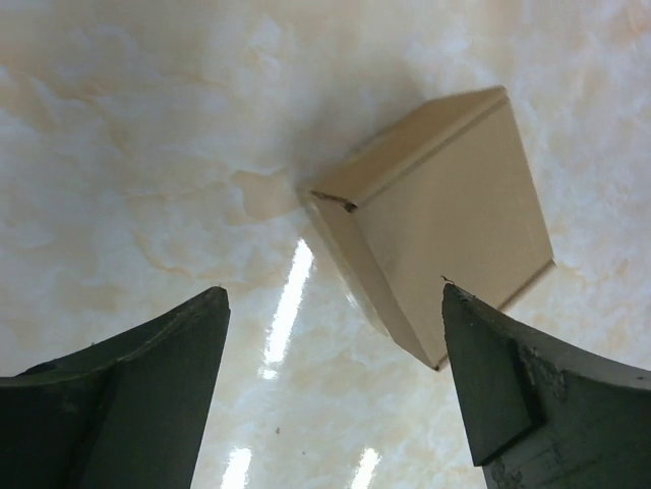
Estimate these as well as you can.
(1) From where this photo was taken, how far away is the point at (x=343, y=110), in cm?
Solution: 22.4 cm.
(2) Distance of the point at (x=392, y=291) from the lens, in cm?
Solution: 18.9 cm.
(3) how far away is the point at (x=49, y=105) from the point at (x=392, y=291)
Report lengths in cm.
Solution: 17.2 cm.
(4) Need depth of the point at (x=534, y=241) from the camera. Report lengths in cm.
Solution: 22.3 cm.
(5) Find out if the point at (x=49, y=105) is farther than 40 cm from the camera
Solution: No.
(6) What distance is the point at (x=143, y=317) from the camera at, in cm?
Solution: 20.5 cm.
